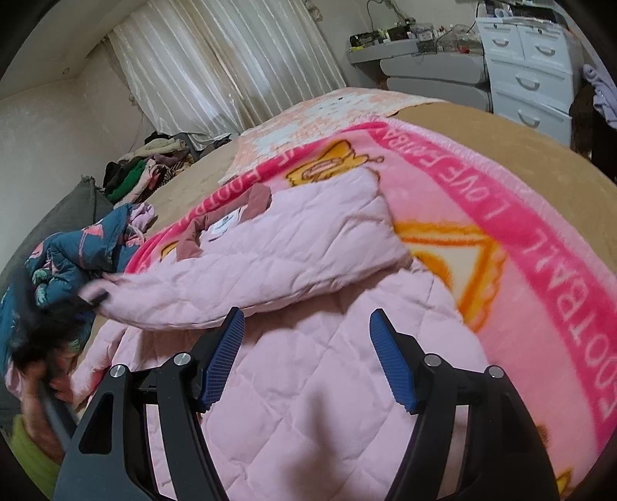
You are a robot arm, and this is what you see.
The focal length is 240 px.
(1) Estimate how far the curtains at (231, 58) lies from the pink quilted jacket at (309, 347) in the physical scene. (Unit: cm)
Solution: About 266.7cm.
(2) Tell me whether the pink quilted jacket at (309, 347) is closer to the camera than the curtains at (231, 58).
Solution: Yes.
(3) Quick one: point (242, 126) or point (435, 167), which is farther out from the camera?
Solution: Point (242, 126).
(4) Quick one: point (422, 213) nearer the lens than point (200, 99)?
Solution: Yes.
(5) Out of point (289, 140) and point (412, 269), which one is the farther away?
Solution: Point (289, 140).
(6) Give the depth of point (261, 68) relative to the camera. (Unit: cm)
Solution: About 185.4cm.
